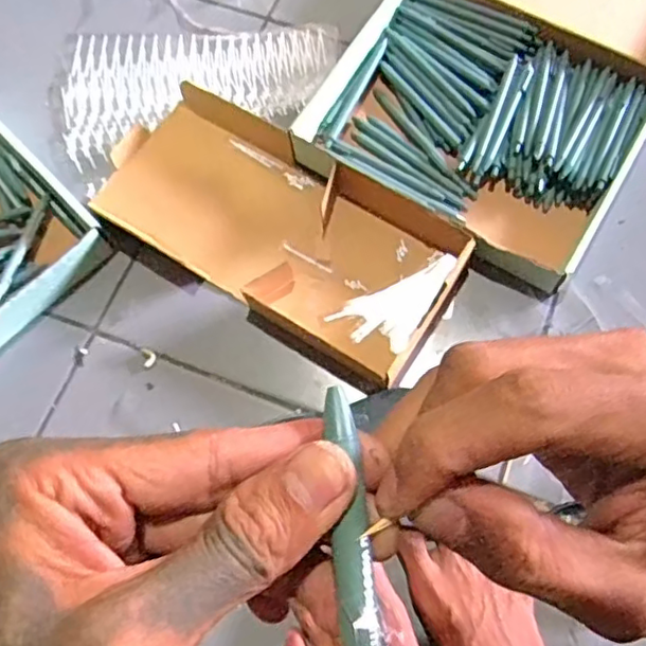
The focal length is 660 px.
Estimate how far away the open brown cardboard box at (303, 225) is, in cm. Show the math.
Edge pixels: (124, 139), (433, 326)
Real span ≈ 35.5 cm
Span in the image = sqrt((433 - 124)^2 + (326 - 139)^2) = 361 px
Depth = focal length * real span / span in the image = 660 * 35.5 / 361 = 64.9 cm
